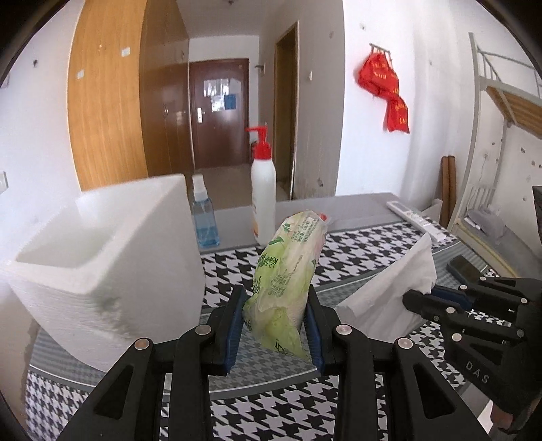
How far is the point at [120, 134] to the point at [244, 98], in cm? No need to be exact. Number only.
277

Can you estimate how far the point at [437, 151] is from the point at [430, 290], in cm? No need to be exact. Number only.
220

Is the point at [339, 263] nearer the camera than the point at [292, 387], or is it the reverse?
point at [292, 387]

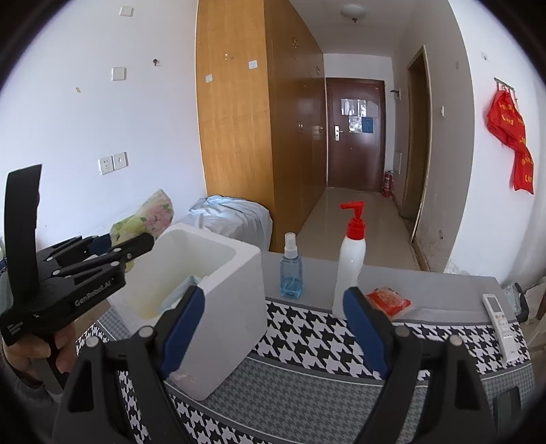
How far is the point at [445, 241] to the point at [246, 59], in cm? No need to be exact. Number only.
182

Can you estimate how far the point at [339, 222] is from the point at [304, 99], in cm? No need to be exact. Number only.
143

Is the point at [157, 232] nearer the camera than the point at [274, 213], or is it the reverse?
point at [157, 232]

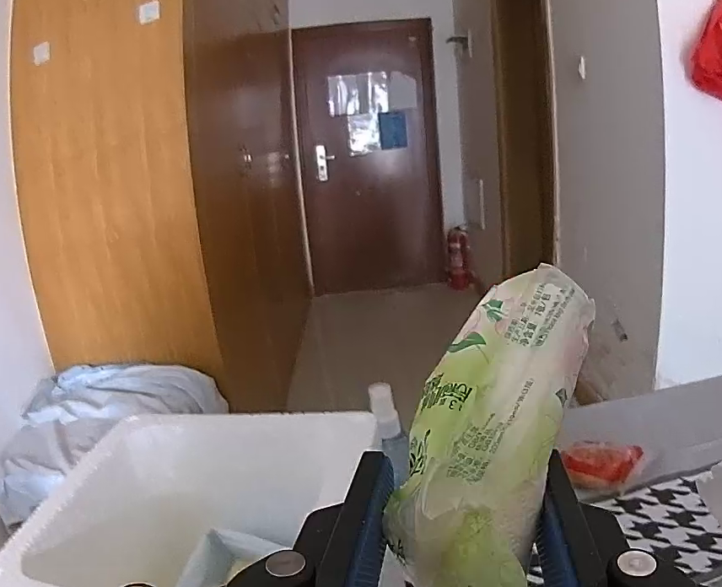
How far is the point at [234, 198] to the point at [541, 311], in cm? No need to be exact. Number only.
176

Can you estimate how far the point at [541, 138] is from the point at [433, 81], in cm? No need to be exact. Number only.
130

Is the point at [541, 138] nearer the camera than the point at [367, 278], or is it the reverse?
point at [541, 138]

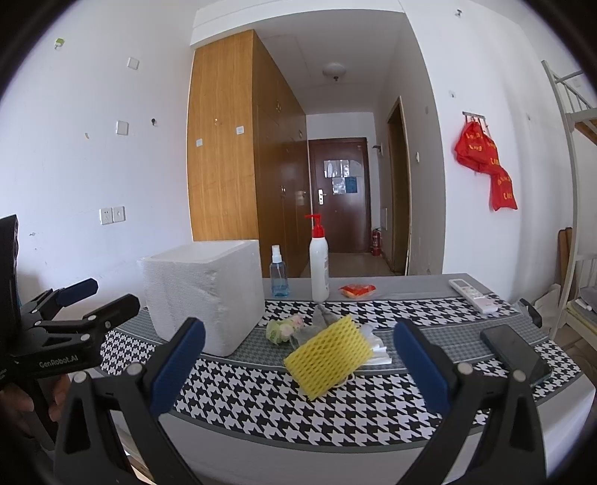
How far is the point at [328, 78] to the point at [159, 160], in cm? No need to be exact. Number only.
229

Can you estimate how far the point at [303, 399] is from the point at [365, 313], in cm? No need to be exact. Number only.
25

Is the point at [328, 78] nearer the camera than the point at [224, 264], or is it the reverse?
point at [224, 264]

